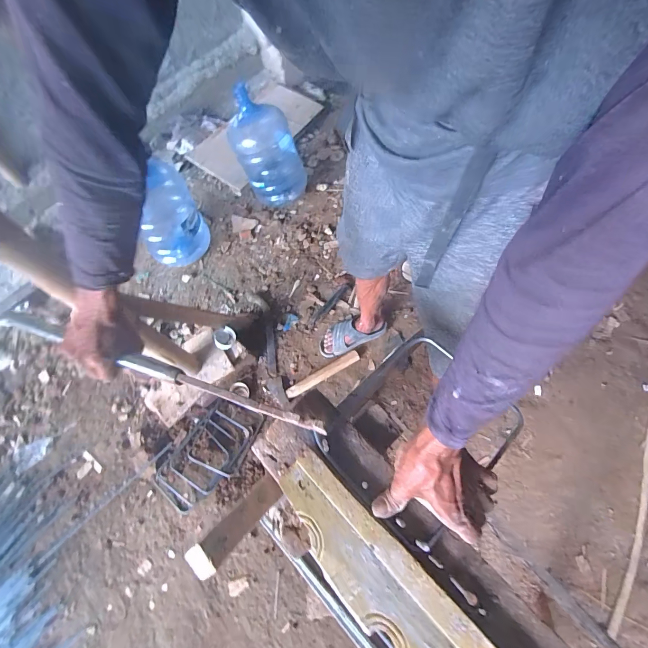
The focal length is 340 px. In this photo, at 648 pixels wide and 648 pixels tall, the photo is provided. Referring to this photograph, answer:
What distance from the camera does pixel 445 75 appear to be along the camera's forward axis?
241mm

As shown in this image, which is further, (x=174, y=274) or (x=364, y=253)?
(x=174, y=274)

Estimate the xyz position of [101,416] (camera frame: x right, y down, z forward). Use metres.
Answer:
(-0.856, 0.355, 1.305)

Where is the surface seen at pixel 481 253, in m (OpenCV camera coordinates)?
(0.243, -0.109, 0.519)

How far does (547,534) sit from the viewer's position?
105.8 cm

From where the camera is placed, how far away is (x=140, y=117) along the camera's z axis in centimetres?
35.1

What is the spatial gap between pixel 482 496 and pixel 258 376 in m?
1.02

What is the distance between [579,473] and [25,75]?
259.3 centimetres

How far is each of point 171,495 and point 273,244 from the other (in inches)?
45.52

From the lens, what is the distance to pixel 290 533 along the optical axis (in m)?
0.39

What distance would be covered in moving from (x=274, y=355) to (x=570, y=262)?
3.917ft

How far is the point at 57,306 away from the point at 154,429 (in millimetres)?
903

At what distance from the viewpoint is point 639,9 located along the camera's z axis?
0.16 metres

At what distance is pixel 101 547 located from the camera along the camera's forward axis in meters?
1.09

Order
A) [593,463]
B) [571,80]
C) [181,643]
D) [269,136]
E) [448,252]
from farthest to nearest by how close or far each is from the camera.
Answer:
[269,136]
[593,463]
[181,643]
[448,252]
[571,80]

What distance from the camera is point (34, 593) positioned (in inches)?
40.84

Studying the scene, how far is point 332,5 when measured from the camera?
209mm

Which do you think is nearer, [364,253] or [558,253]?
[558,253]

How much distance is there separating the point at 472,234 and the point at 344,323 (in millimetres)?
881

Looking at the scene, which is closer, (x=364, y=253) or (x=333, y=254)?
(x=364, y=253)

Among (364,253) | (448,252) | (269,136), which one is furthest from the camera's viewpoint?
(269,136)

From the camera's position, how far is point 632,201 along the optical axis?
19.4 centimetres

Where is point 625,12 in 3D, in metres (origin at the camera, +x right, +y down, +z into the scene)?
(0.144, -0.149, 0.163)
